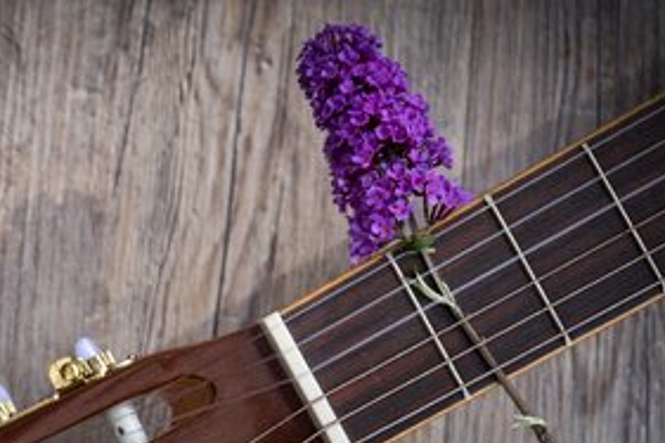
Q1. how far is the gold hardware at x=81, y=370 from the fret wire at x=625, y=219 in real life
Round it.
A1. 0.17 meters

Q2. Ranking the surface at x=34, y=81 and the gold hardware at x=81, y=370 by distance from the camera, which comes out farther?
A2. the surface at x=34, y=81

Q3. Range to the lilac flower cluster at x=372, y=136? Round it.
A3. 0.49 meters

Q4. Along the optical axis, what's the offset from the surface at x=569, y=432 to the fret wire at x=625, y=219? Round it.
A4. -0.08 meters

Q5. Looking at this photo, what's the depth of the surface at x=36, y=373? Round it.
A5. 0.58 meters

